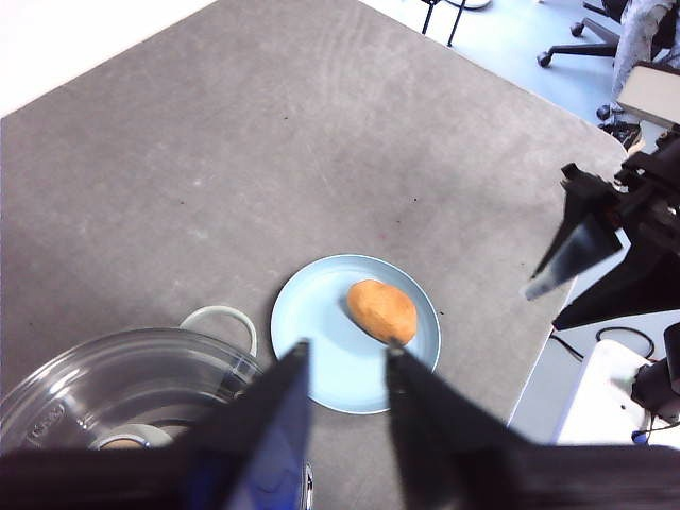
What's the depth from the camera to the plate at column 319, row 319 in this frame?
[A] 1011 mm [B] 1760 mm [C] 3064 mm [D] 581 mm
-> D
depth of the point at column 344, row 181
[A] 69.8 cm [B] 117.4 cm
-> A
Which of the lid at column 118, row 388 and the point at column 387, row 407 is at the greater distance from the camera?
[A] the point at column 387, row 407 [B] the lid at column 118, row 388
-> A
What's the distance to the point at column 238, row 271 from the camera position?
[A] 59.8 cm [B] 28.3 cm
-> A
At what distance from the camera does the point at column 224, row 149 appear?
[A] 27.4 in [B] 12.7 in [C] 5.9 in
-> A
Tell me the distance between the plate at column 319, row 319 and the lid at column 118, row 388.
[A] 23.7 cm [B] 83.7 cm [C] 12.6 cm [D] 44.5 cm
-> A
